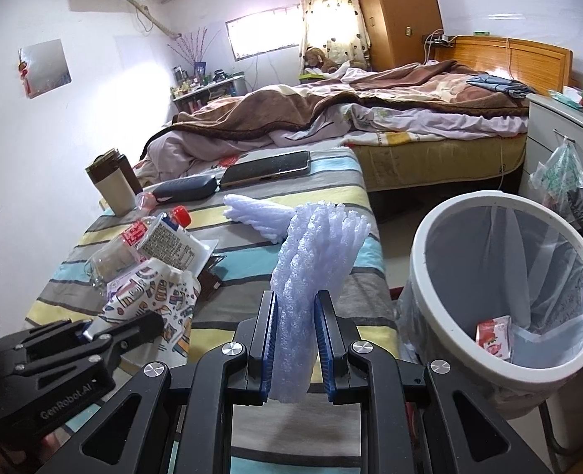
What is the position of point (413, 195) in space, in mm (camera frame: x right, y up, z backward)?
(547, 184, -1054)

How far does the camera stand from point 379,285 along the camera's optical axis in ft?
0.654

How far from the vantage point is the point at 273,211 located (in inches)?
10.47

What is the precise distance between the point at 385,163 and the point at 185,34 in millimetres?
2859

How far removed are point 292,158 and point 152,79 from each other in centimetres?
239.0

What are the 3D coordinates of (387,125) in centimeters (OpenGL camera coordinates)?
(32.4, 37.7, -77.0)

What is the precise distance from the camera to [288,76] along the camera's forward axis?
7.931ft

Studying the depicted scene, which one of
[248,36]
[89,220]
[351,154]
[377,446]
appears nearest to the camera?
[377,446]

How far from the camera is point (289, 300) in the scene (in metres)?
0.111

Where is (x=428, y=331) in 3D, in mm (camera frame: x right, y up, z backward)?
(111, -76, -176)

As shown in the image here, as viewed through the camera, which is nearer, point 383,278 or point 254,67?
point 383,278

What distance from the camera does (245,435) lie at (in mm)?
126

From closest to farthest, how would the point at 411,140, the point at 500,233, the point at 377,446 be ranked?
the point at 377,446
the point at 500,233
the point at 411,140

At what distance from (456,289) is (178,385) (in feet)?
1.045

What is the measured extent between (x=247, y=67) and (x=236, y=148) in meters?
2.191

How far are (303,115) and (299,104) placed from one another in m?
0.078

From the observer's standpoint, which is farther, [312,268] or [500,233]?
[500,233]

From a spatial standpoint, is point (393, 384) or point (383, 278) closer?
point (393, 384)

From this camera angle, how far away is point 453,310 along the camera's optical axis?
0.266 meters

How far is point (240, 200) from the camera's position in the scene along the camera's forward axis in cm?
30.3

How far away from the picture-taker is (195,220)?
35.7cm

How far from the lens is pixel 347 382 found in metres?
0.067

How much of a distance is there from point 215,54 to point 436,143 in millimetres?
2682
